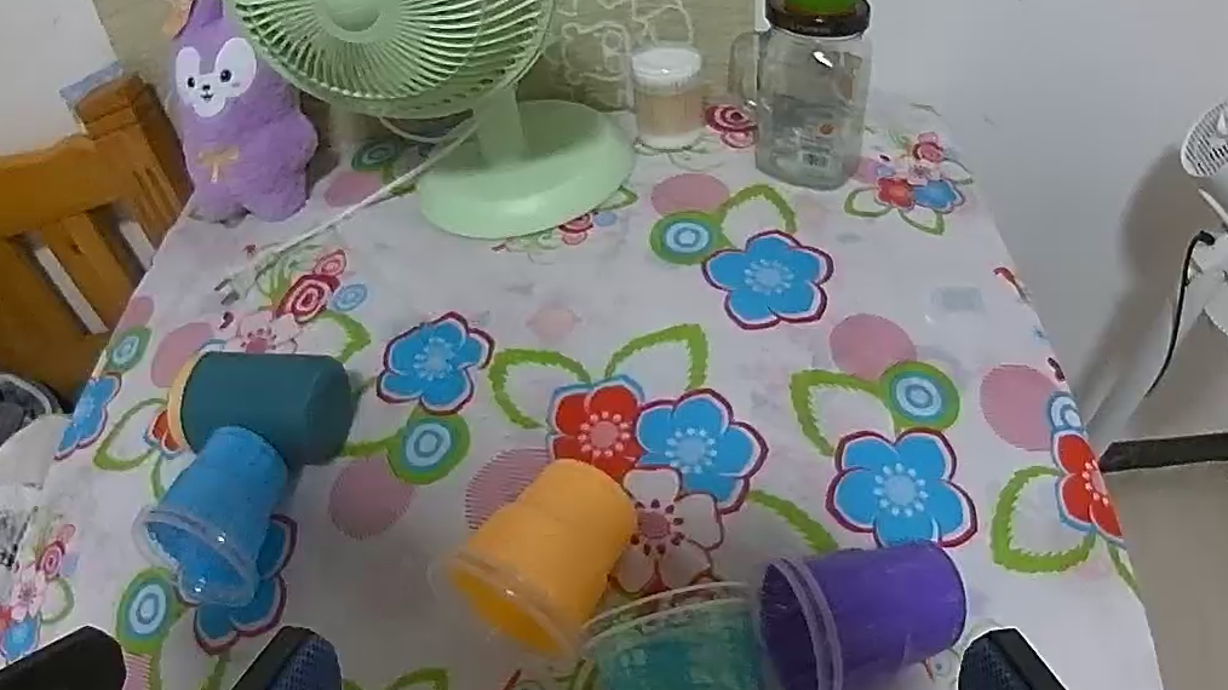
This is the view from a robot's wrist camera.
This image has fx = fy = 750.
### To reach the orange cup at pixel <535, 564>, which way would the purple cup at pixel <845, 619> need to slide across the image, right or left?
Left

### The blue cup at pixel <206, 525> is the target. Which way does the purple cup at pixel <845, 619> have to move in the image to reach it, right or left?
Left

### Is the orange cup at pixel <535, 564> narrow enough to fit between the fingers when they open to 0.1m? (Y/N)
Y

